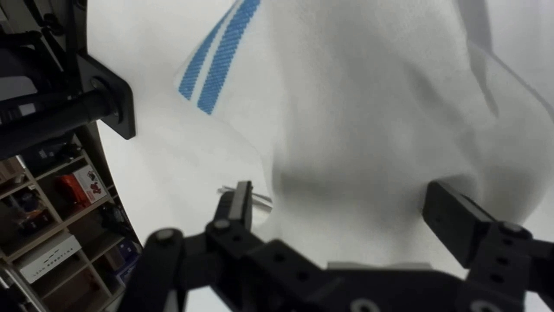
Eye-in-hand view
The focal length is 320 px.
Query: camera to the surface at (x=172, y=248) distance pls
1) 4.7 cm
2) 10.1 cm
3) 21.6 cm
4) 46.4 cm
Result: 2)
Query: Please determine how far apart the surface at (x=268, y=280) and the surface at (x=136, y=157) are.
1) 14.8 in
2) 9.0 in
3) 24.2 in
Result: 1)
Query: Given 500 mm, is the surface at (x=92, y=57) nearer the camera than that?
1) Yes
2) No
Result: 1)
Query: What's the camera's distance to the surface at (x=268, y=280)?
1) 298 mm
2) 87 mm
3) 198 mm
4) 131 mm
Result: 2)
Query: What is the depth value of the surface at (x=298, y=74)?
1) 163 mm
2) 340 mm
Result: 1)
